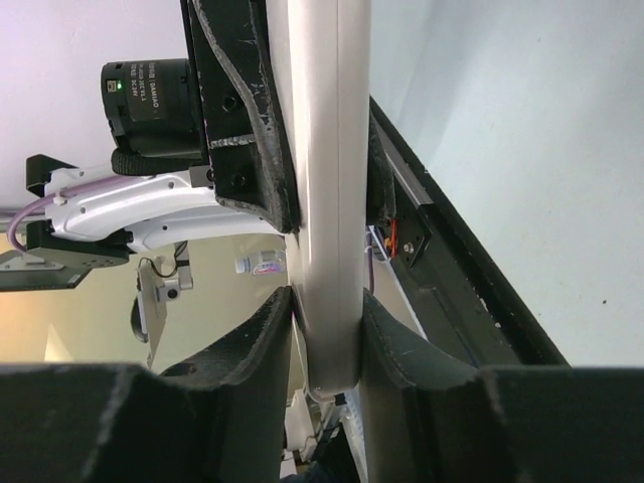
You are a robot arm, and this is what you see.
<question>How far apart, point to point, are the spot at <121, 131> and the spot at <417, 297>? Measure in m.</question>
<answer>approx. 0.396 metres</answer>
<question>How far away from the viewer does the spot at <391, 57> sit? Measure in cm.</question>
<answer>approx. 52.1 centimetres</answer>
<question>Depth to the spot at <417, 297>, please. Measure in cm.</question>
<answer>approx. 51.2 centimetres</answer>
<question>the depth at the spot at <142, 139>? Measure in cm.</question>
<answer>approx. 22.7 centimetres</answer>
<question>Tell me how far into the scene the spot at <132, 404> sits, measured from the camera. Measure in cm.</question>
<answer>approx. 3.2 centimetres</answer>
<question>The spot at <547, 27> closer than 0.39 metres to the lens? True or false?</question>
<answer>true</answer>
